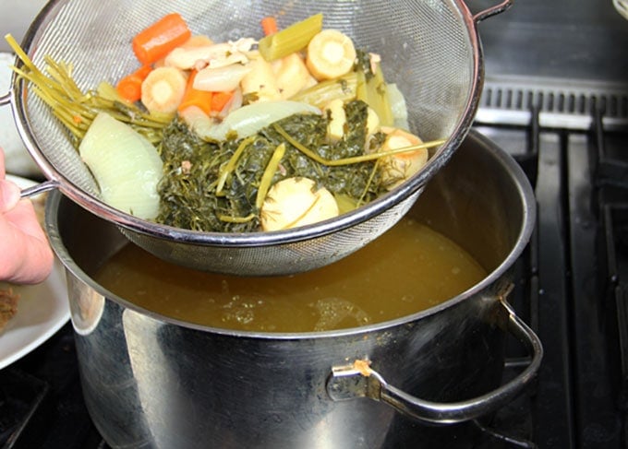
What is the true length of the cooked vegetable pile, not its size in pixels? In metres, please. Return JSON.
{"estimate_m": 0.223}
Along the viewing direction, how far away is the sliced carrot located at (161, 38)? In metres, please. Return JSON.
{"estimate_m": 0.726}
